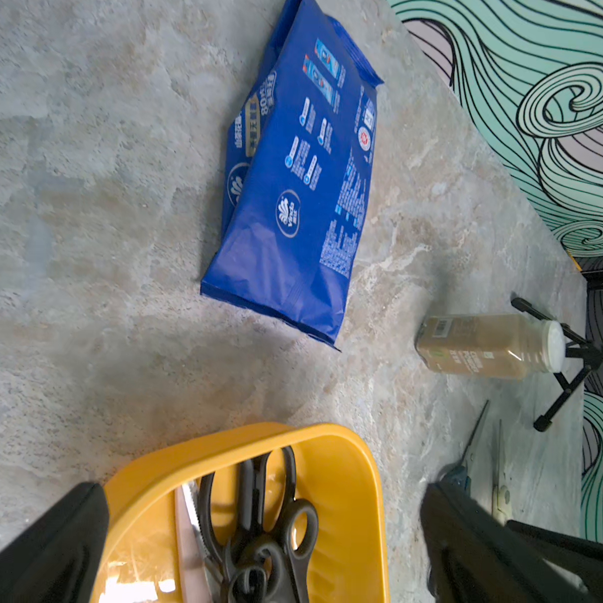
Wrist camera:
The alignment correction needed for the blue wipes pack @ 299,158 in the tool frame is twenty-two millimetres to the right and seventy millimetres up.
The yellow plastic tray @ 339,482 is positioned to the gripper's right.
